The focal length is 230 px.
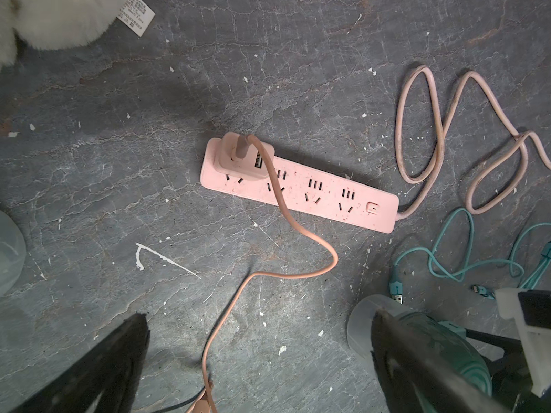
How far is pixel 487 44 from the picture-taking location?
364 millimetres

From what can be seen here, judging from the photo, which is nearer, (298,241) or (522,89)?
(298,241)

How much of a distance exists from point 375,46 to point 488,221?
0.315 meters

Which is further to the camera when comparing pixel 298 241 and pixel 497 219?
pixel 497 219

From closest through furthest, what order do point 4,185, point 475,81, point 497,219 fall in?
point 4,185 → point 475,81 → point 497,219

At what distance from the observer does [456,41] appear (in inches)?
13.40

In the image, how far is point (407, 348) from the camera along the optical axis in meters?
0.081

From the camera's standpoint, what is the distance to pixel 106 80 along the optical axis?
19.0 cm

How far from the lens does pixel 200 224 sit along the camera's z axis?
23.0 centimetres

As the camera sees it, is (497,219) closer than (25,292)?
No

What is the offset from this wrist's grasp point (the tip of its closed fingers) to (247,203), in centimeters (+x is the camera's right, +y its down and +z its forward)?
(-2.4, -5.0, 14.9)

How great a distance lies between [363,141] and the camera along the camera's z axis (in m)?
0.295

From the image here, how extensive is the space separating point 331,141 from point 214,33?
0.543ft

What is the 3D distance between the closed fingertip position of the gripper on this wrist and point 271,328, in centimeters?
19.0

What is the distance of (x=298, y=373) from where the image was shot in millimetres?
286

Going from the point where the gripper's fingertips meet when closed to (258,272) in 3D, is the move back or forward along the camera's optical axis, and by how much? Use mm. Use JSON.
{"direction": "forward", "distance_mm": 147}

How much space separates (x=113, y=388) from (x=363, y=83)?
332mm

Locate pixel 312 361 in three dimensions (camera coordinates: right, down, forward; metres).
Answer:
(0.043, 0.175, 0.292)

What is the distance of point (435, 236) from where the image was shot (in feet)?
1.158

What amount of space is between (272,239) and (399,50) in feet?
0.920

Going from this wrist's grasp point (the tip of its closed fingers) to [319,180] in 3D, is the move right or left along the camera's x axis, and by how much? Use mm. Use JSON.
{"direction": "right", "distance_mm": 52}

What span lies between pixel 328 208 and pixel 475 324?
34.9 centimetres

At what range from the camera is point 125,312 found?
0.692ft

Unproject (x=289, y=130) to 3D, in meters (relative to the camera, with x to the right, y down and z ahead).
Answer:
(0.015, -0.080, 0.257)

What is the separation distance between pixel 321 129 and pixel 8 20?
27.7 cm

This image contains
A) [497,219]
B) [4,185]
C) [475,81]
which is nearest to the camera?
[4,185]

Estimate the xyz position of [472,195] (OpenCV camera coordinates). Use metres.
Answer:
(0.298, -0.017, 0.376)
